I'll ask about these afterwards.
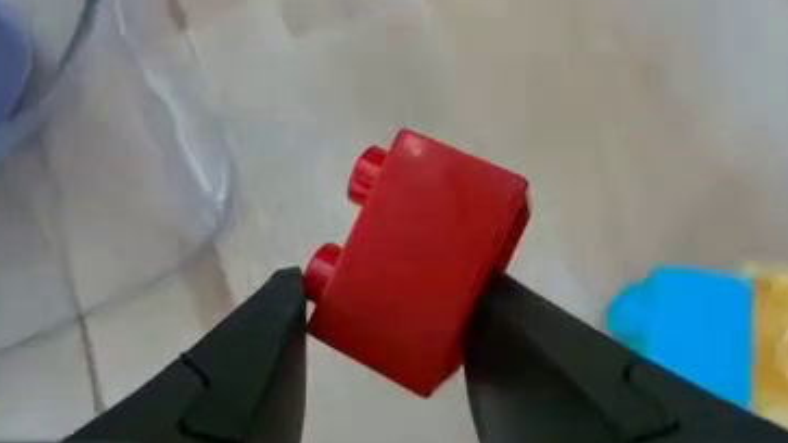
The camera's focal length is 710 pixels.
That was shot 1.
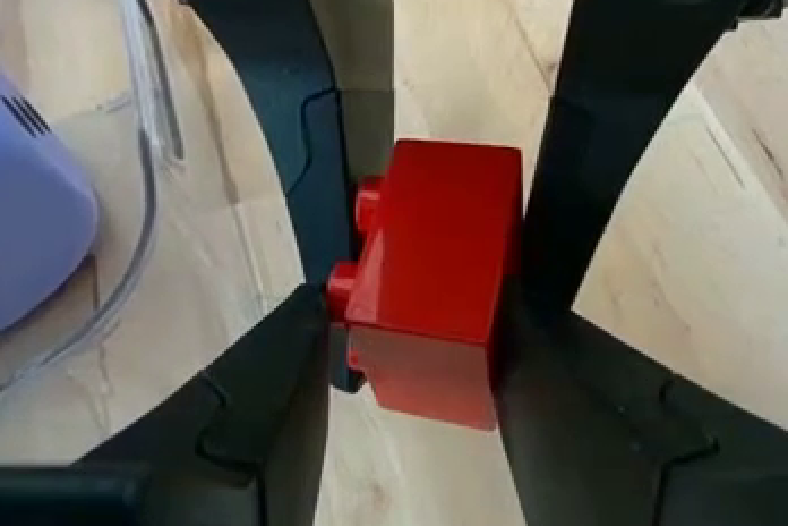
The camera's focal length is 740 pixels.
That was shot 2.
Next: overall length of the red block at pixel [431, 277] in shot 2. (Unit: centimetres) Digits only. 4.2
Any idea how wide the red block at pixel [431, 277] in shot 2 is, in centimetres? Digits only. 2.3
